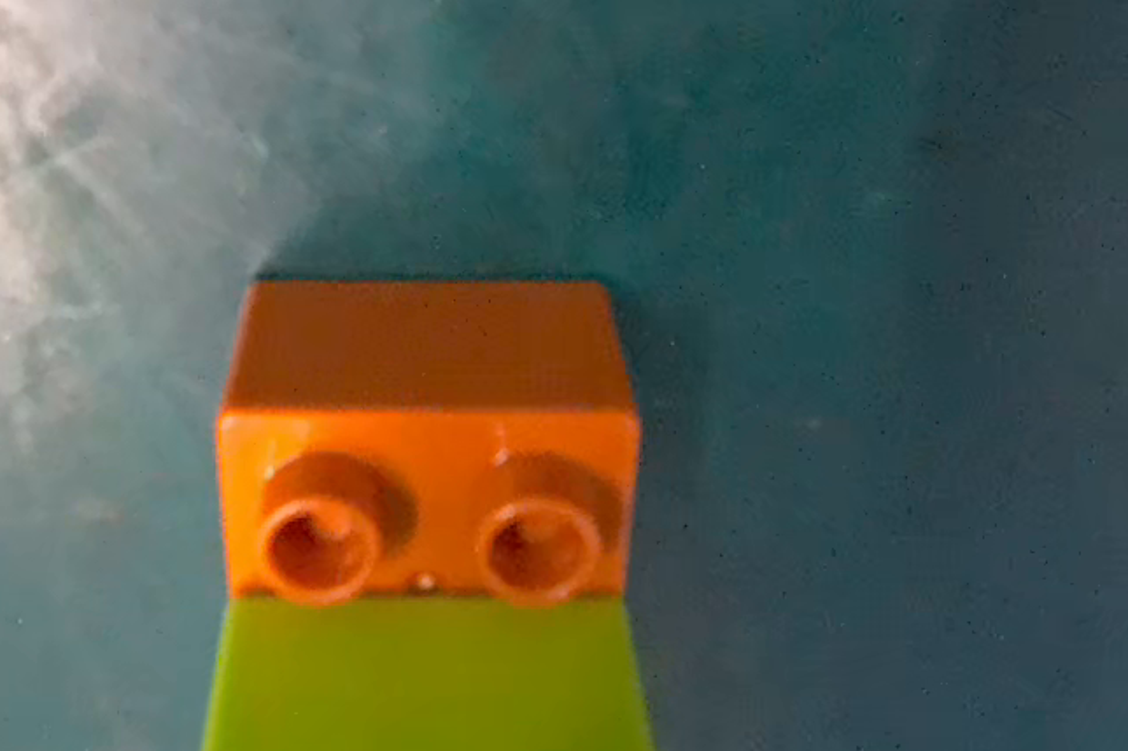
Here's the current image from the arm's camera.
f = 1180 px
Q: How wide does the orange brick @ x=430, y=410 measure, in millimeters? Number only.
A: 30
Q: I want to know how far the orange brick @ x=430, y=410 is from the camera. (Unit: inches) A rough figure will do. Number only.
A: 3
